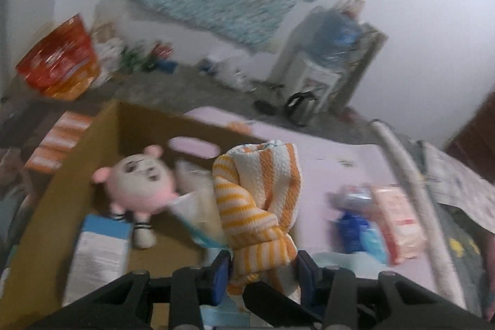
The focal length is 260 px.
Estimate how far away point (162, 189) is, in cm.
32.3
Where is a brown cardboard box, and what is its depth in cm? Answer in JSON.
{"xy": [123, 129], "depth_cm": 35.6}
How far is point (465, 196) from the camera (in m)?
0.701
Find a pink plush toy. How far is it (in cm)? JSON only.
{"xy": [140, 185], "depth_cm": 30.2}
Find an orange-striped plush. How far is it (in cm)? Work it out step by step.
Pixel: (257, 179)
Edge pixels: (254, 144), (267, 281)
Size in pixels = sqrt((267 - 254)^2 + (281 - 144)^2) = 138 px
Actual size ≈ 7.4 cm
Distance = focal length * actual size / size in pixels = 260 * 7.4 / 138 = 13.9 cm
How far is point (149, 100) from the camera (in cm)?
120.2
